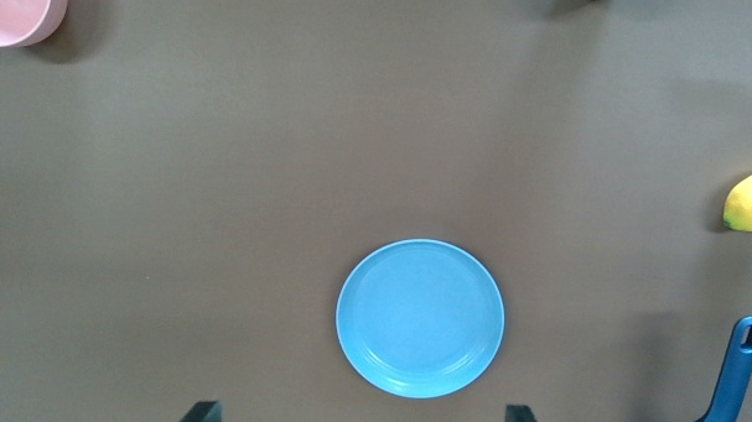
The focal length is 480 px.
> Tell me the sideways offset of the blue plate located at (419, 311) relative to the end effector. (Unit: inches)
right by 1.5
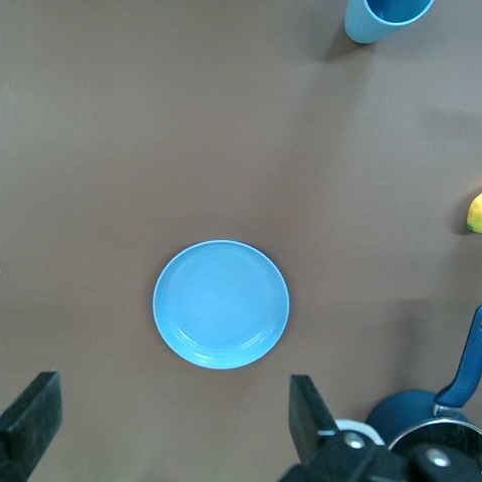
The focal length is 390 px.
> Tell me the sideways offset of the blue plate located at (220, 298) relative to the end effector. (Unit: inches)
right by 1.5
